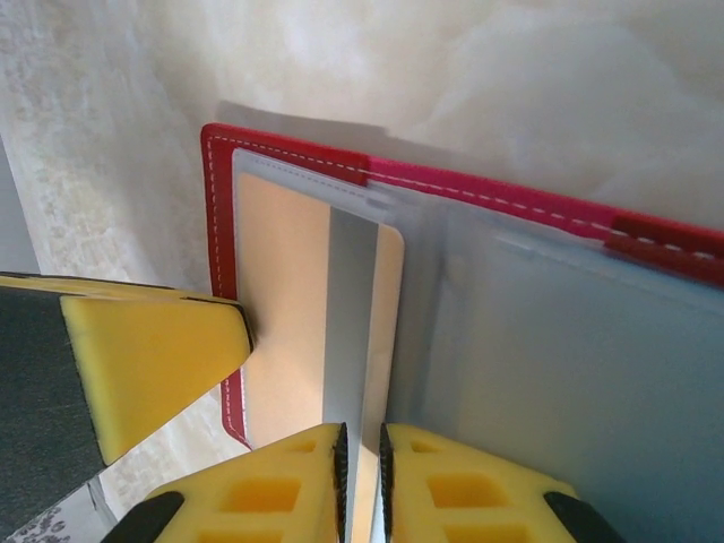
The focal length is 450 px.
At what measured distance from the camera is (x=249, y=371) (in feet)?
0.438

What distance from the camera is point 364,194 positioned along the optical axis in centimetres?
8.6

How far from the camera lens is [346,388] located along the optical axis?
10.0cm

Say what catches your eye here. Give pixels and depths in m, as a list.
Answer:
- beige card (283, 283): 0.109 m
- holder (509, 198): 0.069 m

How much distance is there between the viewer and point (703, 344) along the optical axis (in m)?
0.056

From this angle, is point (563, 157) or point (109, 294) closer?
point (563, 157)

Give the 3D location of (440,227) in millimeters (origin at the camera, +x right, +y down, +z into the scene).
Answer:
(14, -9, 79)

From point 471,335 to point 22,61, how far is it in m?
0.302

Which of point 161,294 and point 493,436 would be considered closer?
point 493,436

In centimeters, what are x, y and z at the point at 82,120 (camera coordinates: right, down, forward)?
(-13.0, -7.2, 20.4)

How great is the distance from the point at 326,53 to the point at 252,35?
0.086ft

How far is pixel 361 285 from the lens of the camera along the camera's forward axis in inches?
3.52

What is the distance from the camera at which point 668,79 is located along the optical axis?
0.173 feet

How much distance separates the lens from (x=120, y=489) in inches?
15.64

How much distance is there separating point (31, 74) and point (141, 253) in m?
0.142

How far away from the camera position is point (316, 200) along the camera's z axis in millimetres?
93

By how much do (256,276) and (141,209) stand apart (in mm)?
93

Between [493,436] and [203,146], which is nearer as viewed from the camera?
[493,436]
